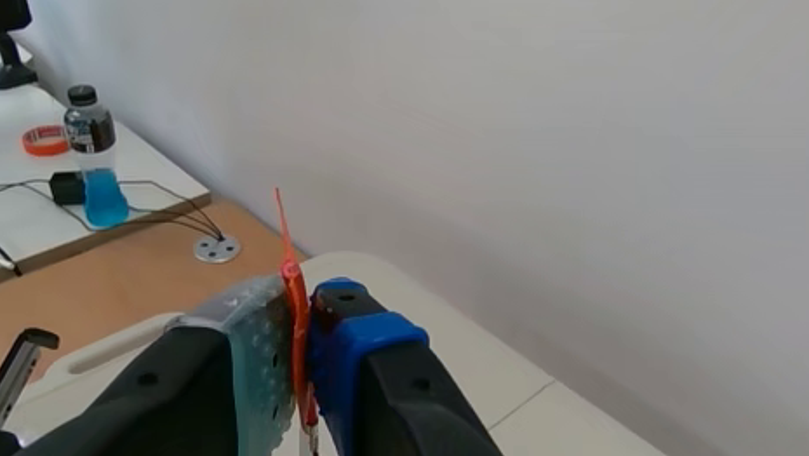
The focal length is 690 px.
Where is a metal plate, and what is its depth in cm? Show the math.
Position in the image: (211, 249)
Edges: (195, 249), (240, 249)
Span in the image = 240 − 195 = 45 px
Real span ≈ 7.1 cm
Distance from the camera = focal length × real span / span in the image = 690 × 7.1 / 45 = 108.9 cm
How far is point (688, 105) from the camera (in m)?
0.551
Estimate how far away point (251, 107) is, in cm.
103.8
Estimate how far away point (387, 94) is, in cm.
80.7
